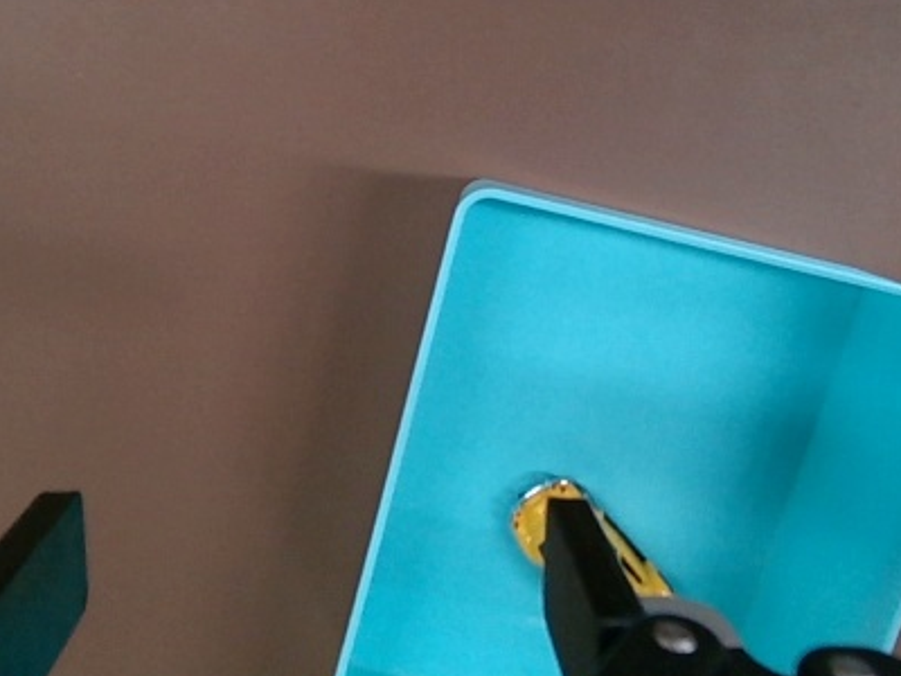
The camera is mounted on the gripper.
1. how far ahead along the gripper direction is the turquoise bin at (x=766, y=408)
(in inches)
11.8in
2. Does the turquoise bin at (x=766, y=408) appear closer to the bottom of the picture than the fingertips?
No
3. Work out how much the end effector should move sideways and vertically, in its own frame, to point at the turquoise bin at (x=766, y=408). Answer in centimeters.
Right by 22.5cm, then down by 8.5cm
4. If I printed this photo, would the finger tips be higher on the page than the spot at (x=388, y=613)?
Yes
